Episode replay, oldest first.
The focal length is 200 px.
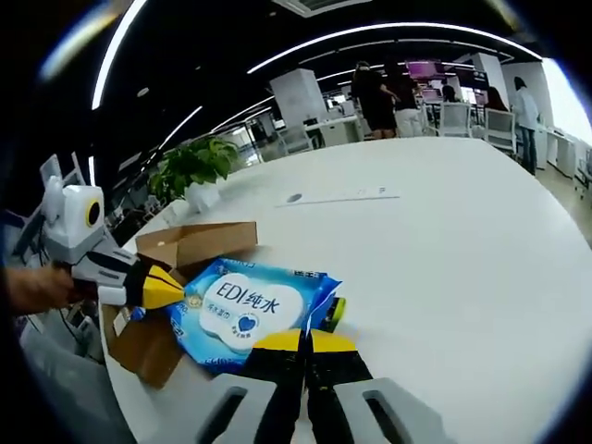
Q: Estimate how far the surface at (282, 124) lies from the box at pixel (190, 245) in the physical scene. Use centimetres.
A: 609.3 centimetres.
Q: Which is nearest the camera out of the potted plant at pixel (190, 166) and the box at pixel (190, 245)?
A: The box.
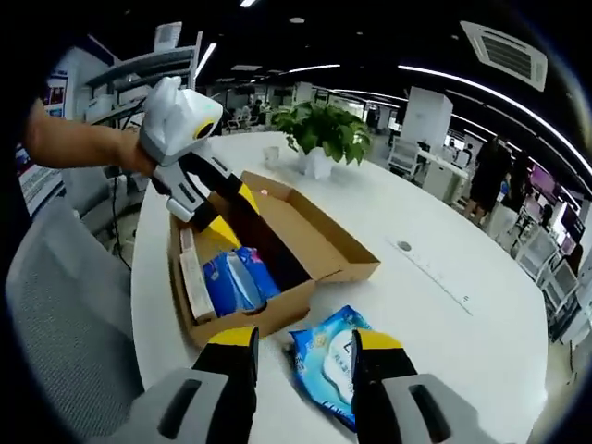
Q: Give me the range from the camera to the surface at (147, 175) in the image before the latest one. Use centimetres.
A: 451.3 centimetres.
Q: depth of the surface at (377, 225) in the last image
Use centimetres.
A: 51.8 centimetres.
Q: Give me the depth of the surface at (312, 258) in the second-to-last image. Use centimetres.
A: 27.9 centimetres.
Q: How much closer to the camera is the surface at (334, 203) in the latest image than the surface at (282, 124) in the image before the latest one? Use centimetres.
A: 462.0 centimetres.
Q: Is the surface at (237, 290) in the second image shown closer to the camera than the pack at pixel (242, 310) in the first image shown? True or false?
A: False.
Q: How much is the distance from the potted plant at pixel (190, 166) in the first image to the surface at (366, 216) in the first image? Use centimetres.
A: 62.6 centimetres.
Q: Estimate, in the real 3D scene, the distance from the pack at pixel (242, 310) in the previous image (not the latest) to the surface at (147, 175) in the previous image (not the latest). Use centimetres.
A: 691.7 centimetres.
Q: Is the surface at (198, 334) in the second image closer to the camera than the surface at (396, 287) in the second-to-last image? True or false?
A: True.
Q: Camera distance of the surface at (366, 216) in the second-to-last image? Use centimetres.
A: 32.0 centimetres.
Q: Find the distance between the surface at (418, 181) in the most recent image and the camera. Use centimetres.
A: 280.4 centimetres.
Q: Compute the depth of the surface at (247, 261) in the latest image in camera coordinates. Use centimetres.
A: 29.0 centimetres.
